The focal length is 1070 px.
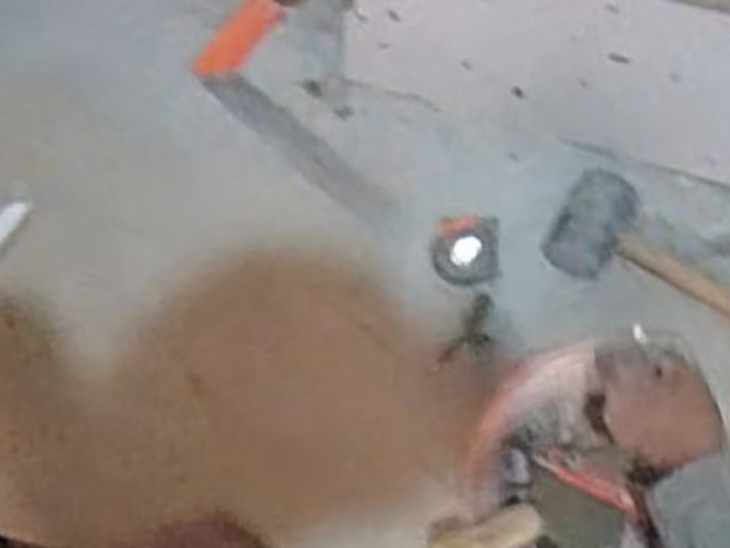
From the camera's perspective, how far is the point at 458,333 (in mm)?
1144

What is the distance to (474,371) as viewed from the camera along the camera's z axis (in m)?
1.139

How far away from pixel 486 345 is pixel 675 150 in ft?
0.937

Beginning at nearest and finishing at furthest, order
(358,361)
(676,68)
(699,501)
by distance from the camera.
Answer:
(699,501), (676,68), (358,361)

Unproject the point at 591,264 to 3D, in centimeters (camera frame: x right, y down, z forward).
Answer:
(23.3, -0.9, 109.4)

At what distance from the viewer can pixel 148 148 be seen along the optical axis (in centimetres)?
121.6

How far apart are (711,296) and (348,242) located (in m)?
0.386

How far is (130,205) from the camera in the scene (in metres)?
1.201

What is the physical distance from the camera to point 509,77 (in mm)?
1117

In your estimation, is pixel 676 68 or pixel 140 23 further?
pixel 140 23

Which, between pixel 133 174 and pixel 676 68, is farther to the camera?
pixel 133 174

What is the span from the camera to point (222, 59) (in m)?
1.229

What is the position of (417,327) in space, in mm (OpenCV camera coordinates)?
(57, 57, 1152)

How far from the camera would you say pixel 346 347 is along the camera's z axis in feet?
3.806

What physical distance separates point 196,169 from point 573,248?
16.89 inches

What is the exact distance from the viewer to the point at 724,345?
1.069 m

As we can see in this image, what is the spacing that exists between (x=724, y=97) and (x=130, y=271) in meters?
0.655

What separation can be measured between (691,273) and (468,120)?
0.934ft

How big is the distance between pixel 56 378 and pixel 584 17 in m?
0.672

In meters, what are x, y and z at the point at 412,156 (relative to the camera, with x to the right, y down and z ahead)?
(0.053, -0.129, 1.173)

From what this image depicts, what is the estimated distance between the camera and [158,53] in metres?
1.241

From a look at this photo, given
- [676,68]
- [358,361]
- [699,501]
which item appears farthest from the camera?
[358,361]
